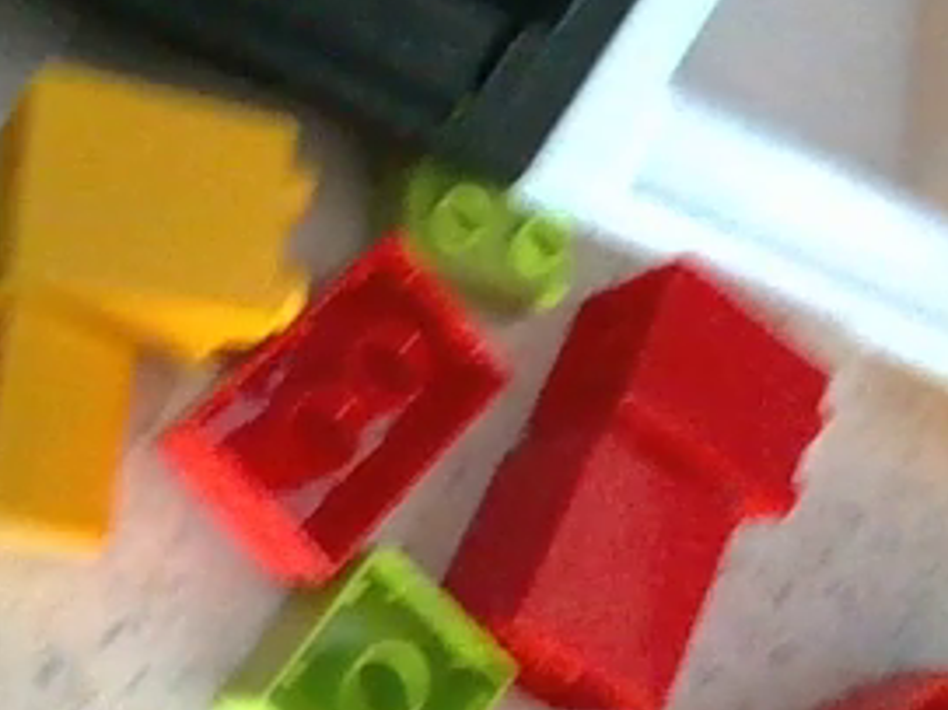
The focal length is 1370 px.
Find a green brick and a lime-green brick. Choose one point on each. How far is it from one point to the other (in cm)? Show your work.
Green brick: at (376, 673), depth: about 20.9 cm
Lime-green brick: at (491, 246), depth: about 23.1 cm
Offset across the image: about 7.0 cm
Depth offset = 23.1 - 20.9 = 2.2 cm
Distance = sqrt(offset across the image^2 + depth offset^2) = sqrt(7.0^2 + 2.2^2) = 7.3 cm
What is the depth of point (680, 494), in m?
0.228
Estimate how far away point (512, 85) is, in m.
0.213
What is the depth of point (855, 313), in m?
0.255
